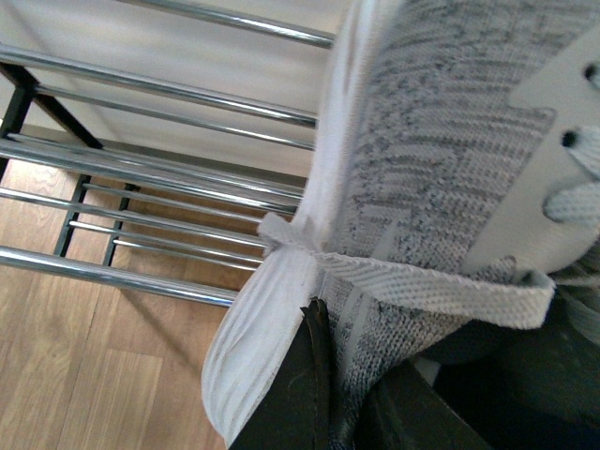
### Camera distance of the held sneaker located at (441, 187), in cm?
Roughly 6.6 cm from the viewpoint.

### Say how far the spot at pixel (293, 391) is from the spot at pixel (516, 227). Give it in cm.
I get 4.7 cm.

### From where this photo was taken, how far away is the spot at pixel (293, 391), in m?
Approximately 0.064 m.

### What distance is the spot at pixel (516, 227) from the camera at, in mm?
About 63 mm.

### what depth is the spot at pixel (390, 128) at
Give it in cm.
The spot at pixel (390, 128) sits about 7.7 cm away.

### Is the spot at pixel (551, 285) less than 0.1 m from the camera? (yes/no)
Yes

